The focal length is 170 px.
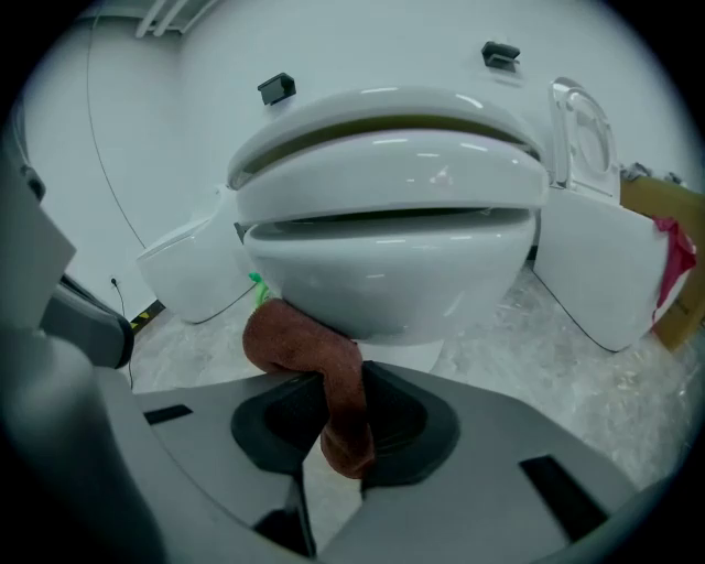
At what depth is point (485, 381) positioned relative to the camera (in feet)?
0.998

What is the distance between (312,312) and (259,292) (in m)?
0.507

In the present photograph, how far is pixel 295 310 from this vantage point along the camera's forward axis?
0.096 m

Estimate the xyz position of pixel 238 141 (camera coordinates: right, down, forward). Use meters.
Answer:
(-0.754, -0.905, 0.798)

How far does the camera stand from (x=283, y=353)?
0.090 metres

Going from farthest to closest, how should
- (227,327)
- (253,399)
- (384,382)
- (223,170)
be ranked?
(223,170) → (227,327) → (384,382) → (253,399)

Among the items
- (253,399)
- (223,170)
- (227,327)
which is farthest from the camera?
(223,170)

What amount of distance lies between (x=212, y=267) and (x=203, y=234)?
0.157 meters

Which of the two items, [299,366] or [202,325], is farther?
[202,325]

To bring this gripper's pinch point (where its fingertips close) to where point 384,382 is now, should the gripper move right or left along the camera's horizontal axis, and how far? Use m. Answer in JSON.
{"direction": "right", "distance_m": 0.023}

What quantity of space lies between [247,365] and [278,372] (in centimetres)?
52.4

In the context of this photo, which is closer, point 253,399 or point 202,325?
point 253,399

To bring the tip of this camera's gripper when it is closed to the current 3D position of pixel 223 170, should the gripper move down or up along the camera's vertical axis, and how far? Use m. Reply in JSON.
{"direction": "up", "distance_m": 0.838}

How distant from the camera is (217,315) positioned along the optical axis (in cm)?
70.1

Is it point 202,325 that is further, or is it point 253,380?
point 202,325

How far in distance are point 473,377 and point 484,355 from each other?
83 millimetres

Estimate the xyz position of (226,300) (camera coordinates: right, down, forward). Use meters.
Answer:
(-0.648, 0.119, 0.742)

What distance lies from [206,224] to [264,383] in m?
0.861

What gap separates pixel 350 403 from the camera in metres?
0.085

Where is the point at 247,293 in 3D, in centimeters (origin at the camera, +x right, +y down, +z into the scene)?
(-59.0, 9.2, 85.3)

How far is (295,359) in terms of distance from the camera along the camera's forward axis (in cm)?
8.8

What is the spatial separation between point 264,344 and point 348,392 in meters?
0.058

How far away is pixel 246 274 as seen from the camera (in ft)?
2.744

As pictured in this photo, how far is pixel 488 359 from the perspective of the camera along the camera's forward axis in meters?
0.350

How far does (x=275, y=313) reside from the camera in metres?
0.094

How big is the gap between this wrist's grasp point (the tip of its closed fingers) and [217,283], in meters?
0.866

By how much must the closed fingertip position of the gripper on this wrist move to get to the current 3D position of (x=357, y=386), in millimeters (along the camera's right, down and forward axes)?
(10, 9, -22)
